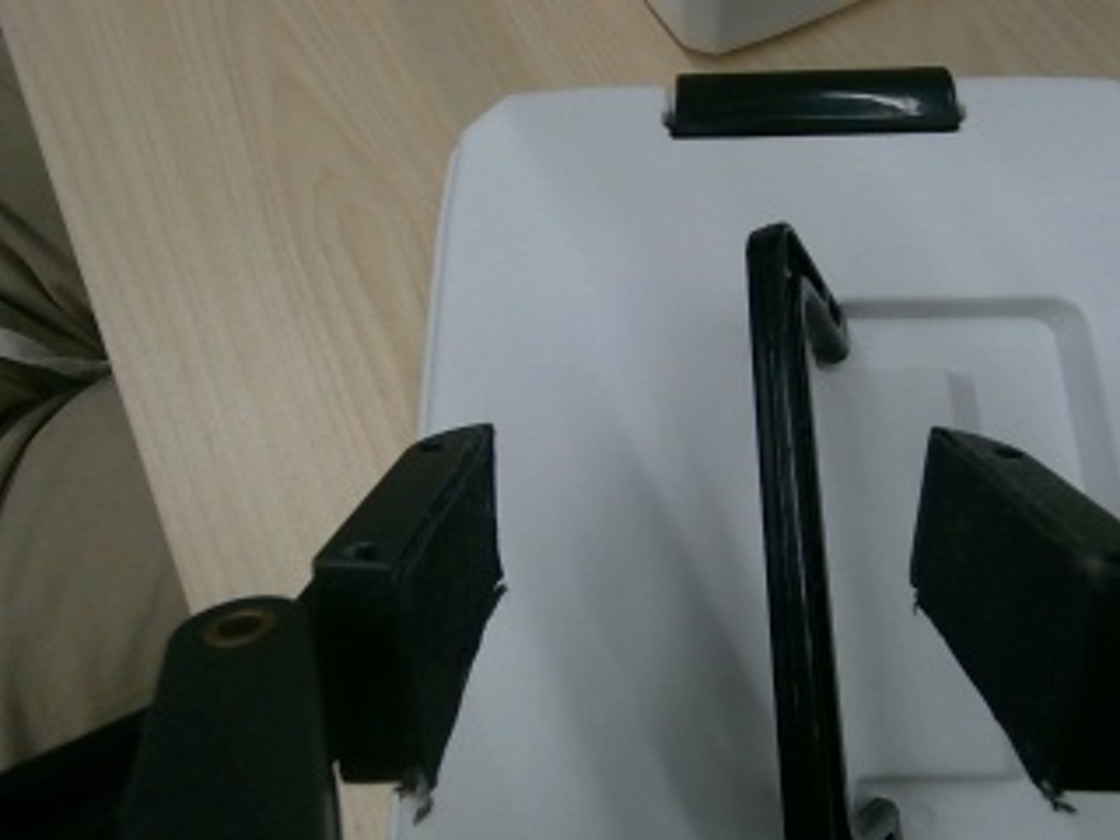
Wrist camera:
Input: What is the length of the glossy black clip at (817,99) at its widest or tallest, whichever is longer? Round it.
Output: approximately 0.07 m
